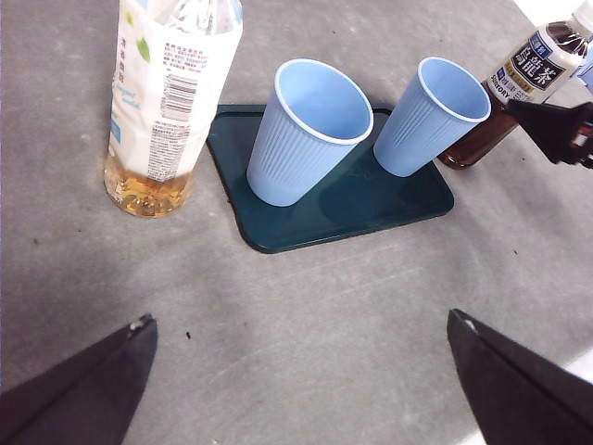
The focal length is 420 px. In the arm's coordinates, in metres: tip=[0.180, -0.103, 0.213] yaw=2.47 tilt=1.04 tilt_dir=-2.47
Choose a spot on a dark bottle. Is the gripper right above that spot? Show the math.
Dark bottle: pixel (532, 61)
Going straight down, the gripper lands at: (195, 442)
Gap right in the picture ~ 0.248 m
Gap up in the picture ~ 0.317 m
Picture right, in the arm's axes = (cos(yaw), sin(yaw)) = (cos(2.47), sin(2.47)) = (-0.783, 0.622)
Picture up, in the arm's axes = (-sin(yaw), cos(yaw)) = (-0.622, -0.783)
Move = gap right * picture right + gap up * picture up = 0.248 * (-0.783, 0.622) + 0.317 * (-0.622, -0.783) = (-0.391, -0.094) m
Target = tip + move = (0.180, -0.103) + (-0.391, -0.094) = (-0.211, -0.197) m
Distance to move = sqrt((-0.391)**2 + (-0.094)**2) = 0.402 m
Lined up (within 0.02 m)? 0.402 >= 0.02, so no
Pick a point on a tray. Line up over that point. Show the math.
Tray: pixel (362, 198)
Going straight down, the gripper lands at: (195, 442)
Gap right in the picture ~ 0.136 m
Gap up in the picture ~ 0.233 m
Picture right, in the arm's axes = (cos(yaw), sin(yaw)) = (cos(2.47), sin(2.47)) = (-0.783, 0.622)
Picture up, in the arm's axes = (-sin(yaw), cos(yaw)) = (-0.622, -0.783)
Move = gap right * picture right + gap up * picture up = 0.136 * (-0.783, 0.622) + 0.233 * (-0.622, -0.783) = (-0.251, -0.098) m
Target = tip + move = (0.180, -0.103) + (-0.251, -0.098) = (-0.071, -0.201) m
Distance to move = sqrt((-0.251)**2 + (-0.098)**2) = 0.269 m
Lined up before the move (within 0.02 m)? 0.269 >= 0.02, so no
